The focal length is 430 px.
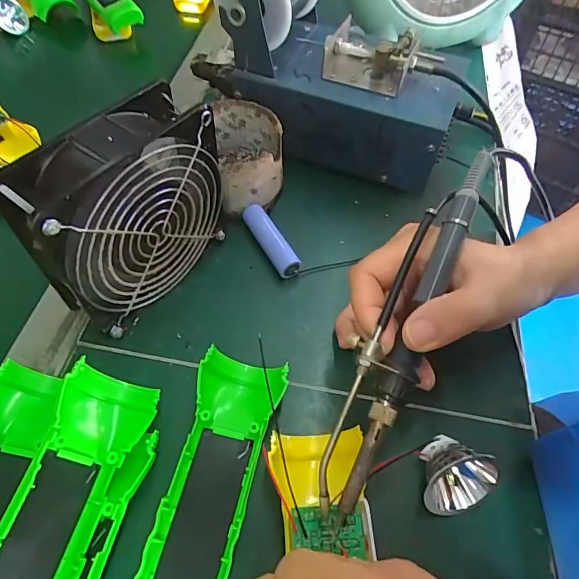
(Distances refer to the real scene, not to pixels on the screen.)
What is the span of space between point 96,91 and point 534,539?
683 millimetres

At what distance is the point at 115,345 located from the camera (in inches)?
11.34

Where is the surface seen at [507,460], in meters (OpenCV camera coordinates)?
(0.129, 0.102, 0.257)

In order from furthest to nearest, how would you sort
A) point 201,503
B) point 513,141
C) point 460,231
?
point 513,141, point 201,503, point 460,231

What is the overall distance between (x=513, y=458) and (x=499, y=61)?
1.040m

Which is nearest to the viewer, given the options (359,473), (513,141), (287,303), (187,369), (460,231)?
(359,473)

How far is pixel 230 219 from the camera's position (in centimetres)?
34.8

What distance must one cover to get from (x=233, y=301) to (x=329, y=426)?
110 millimetres

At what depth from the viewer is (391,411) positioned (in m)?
0.210

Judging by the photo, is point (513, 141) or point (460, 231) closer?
point (460, 231)

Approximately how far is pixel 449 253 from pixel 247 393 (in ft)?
0.470

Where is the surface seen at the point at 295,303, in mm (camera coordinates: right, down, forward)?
(4, 10, 313)

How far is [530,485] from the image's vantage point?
0.817ft

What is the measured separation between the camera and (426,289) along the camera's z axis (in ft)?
0.751

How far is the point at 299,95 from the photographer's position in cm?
34.2

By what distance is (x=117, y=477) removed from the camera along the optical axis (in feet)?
0.735

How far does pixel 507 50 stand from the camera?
98.5cm

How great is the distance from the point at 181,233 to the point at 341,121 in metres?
0.158

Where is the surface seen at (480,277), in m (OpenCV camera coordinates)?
(0.102, -0.007, 0.232)

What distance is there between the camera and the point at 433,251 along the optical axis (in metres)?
0.237

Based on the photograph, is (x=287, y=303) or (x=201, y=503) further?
(x=201, y=503)

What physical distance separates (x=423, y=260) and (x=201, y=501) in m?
0.263
